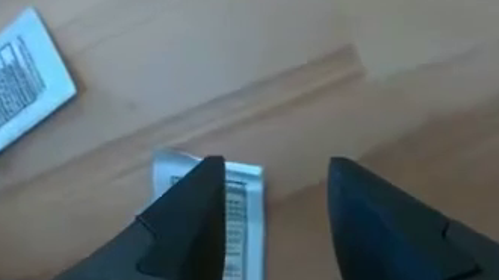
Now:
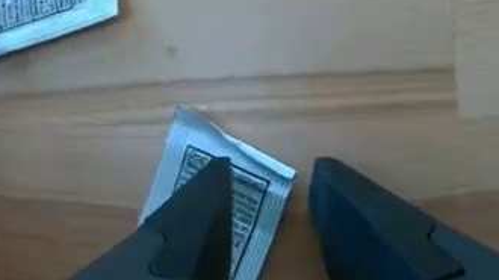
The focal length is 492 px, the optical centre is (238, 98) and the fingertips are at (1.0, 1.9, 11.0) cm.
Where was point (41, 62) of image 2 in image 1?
[25, 152]
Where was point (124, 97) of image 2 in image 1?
[105, 157]
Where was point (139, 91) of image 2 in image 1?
[116, 147]
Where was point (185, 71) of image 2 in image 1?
[148, 119]
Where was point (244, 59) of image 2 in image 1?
[190, 93]
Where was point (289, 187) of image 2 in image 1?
[261, 182]
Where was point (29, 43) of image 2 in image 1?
[10, 140]
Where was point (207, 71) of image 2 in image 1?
[166, 113]
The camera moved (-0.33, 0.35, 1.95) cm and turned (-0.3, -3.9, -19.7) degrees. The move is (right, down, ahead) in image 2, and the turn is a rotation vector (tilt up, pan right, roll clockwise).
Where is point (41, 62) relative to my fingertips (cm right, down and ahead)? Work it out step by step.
Same point in image 1: (25, 152)
Lens distortion: small
Without the rotation = (25, 152) rotated by (0.3, 3.9, 19.7) degrees = (58, 81)
Shift in y = 81 - 62 = 19 px
Pixels from centre = 81 - 98 = -17 px
Depth = (focal length * move down - pixels from centre * move ahead) / shift = (492 * 0.35 - (-17) * 1.95) / 19 = (172.2 - (-33.15)) / 19 = 205.35 / 19 = 10.8 cm
Right of the camera = (x - centre x) * depth / focal length = (41 - 238) * 10.8 / 492 = -4.3 cm
Down from the camera = (y - centre y) * depth / focal length = (62 - 98) * 10.8 / 492 = -0.8 cm
Offset = (right, down, depth) - fingertips = (-4.3, -0.8, 10.8) - (1.0, 1.9, 11.0) = (-5.3, -2.7, -0.2) cm
Would closing now pinch that exact spot? no
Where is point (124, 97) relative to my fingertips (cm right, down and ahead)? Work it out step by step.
Same point in image 1: (105, 157)
Lens distortion: small
Without the rotation = (105, 157) rotated by (0.3, 3.9, 19.7) degrees = (128, 112)
Shift in y = 112 - 97 = 15 px
Pixels from centre = 112 - 98 = 14 px
Depth = (focal length * move down - pixels from centre * move ahead) / shift = (492 * 0.35 - 14 * 1.95) / 15 = (172.2 - 27.3) / 15 = 144.9 / 15 = 9.7 cm
Right of the camera = (x - centre x) * depth / focal length = (124 - 238) * 9.7 / 492 = -2.2 cm
Down from the camera = (y - centre y) * depth / focal length = (97 - 98) * 9.7 / 492 = 0.0 cm
Offset = (right, down, depth) - fingertips = (-2.2, 0.0, 9.7) - (1.0, 1.9, 11.0) = (-3.2, -1.9, -1.3) cm
Would closing now pinch that exact spot? no
